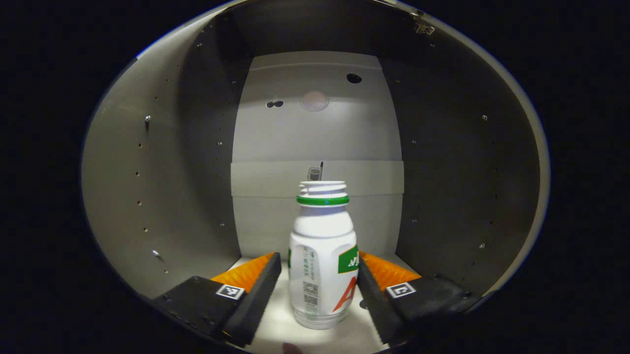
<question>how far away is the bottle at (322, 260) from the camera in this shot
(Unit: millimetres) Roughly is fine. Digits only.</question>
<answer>97</answer>
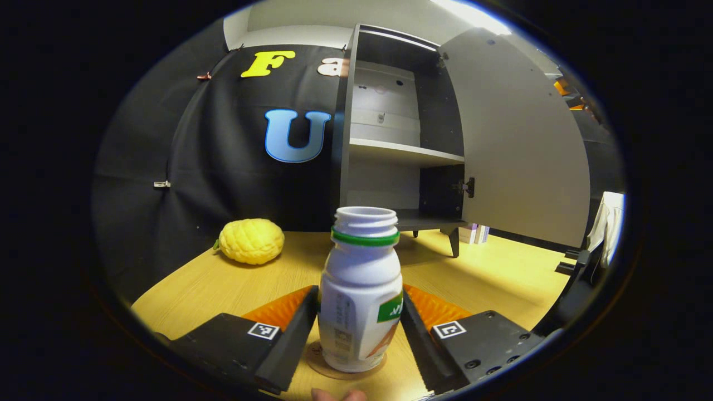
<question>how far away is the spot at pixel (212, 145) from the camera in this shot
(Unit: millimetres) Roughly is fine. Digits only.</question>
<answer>621</answer>
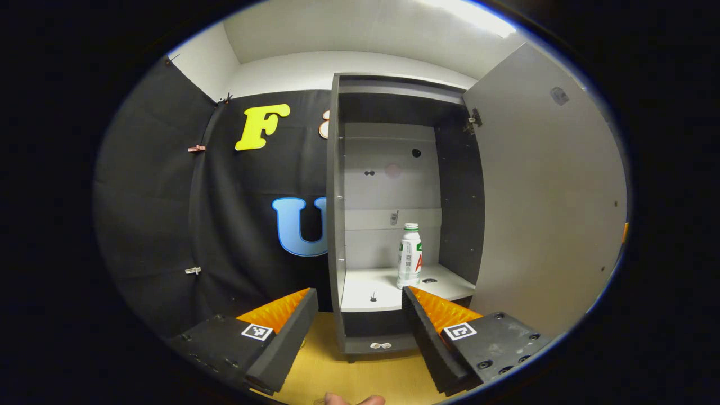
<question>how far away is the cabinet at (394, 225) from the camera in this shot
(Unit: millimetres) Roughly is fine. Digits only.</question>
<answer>636</answer>
